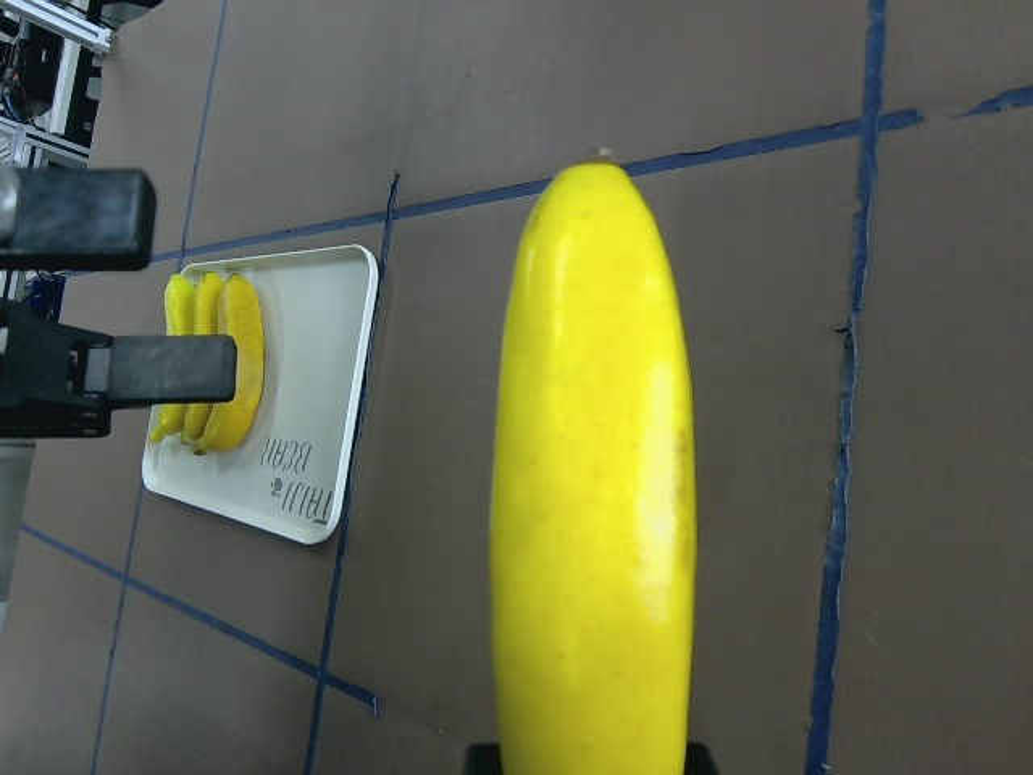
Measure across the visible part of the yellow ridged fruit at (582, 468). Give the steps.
Real size ~ 3.4 cm
Edges: (494, 468), (693, 468)
Size in the image = 693 - 494 = 199 px
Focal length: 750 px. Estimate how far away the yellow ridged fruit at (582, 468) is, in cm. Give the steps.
Depth = focal length * real size / size in the image = 750 * 3.4 / 199 = 12.8 cm
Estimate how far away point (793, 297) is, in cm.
40.9
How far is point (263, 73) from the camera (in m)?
0.860
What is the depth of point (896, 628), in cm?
35.1
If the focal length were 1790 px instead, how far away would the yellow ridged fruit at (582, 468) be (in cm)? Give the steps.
Depth = focal length * real size / size in the image = 1790 * 3.4 / 199 = 30.6 cm
